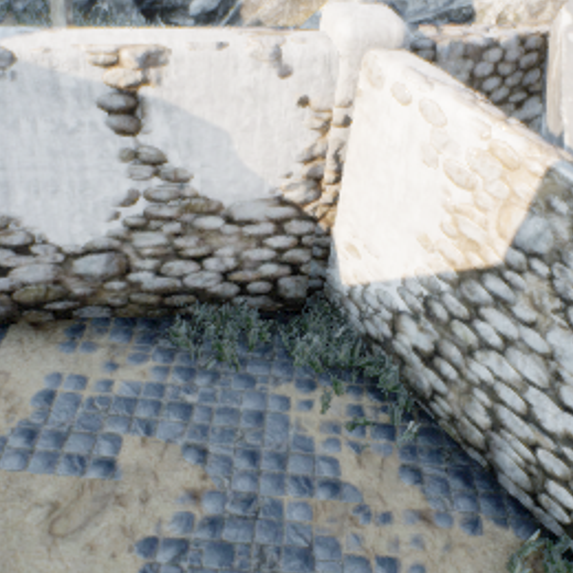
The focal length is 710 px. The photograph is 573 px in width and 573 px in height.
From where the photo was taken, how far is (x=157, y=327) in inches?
306

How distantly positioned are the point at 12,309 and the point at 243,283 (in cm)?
242

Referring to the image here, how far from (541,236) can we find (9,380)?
16.6 ft

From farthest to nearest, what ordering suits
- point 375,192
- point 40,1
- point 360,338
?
1. point 40,1
2. point 360,338
3. point 375,192

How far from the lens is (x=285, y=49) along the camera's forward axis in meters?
6.40

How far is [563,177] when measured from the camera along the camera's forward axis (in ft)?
16.7

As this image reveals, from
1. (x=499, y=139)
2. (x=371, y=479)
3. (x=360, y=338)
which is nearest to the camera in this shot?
(x=499, y=139)

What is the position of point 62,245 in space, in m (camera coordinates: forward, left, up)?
(7.18, 2.21, 0.38)

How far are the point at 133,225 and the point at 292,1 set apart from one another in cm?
673

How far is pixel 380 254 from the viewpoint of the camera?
7.06 meters

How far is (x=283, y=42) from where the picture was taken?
252 inches

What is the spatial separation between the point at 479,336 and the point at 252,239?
8.64 feet

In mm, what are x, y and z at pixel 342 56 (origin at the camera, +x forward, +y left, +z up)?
(6505, -527, 2066)

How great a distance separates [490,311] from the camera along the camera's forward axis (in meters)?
6.00

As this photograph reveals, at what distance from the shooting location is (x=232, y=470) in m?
6.29

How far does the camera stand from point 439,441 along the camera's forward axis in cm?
678

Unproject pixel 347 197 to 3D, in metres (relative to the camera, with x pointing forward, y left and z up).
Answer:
(7.26, -0.64, 0.89)

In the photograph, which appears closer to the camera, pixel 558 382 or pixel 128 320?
pixel 558 382

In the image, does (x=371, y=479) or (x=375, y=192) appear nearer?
(x=371, y=479)

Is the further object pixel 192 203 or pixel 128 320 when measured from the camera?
pixel 128 320

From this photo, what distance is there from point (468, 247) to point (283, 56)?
2367 mm

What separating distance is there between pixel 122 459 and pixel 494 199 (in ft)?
12.8

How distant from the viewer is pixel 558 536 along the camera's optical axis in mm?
5846
